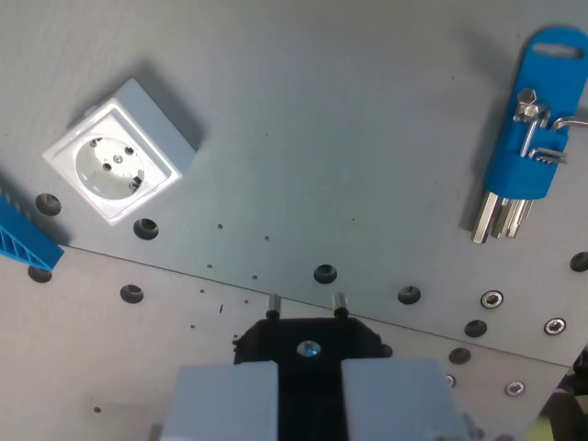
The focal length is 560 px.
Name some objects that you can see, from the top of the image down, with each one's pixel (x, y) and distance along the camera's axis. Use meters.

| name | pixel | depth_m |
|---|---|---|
| blue plastic part | [559, 84] | 0.362 |
| blue hex key set | [548, 86] | 0.363 |
| white power socket | [124, 152] | 0.354 |
| blue plastic part | [20, 240] | 0.387 |

